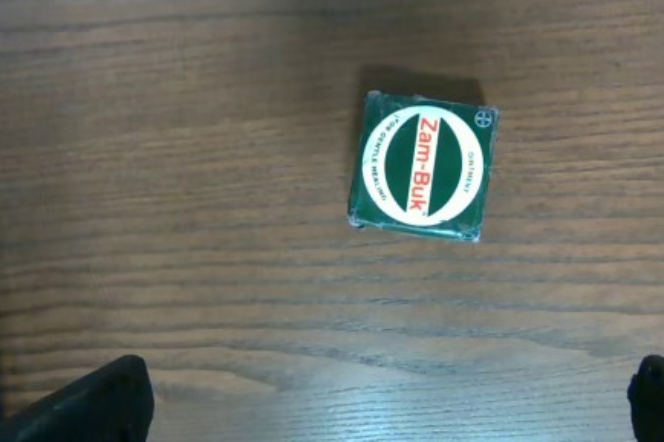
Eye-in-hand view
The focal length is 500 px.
Work out how far the gripper fingertips are from the teal packet located at (x=421, y=179). [inches] 5.7 inches
